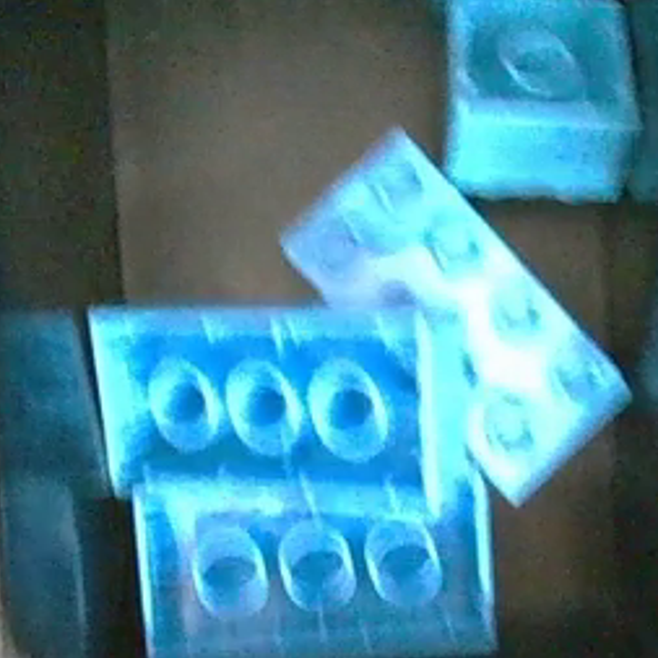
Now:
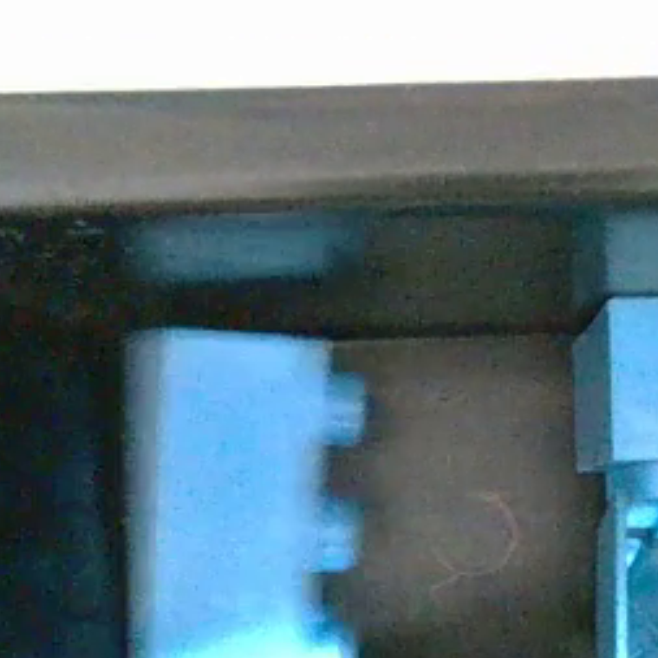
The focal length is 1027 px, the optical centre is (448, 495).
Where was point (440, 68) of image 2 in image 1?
out of view
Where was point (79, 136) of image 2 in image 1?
out of view
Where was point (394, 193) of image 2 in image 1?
out of view
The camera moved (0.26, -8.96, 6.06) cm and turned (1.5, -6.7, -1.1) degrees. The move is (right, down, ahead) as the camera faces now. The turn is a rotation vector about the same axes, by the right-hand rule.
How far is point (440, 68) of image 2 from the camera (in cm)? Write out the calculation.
Same point in image 1: out of view, so can't triangulate
Depth by eye ≈ 15.2 cm
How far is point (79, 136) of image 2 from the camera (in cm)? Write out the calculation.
Same point in image 1: out of view, so can't triangulate
Depth by eye ≈ 7.8 cm
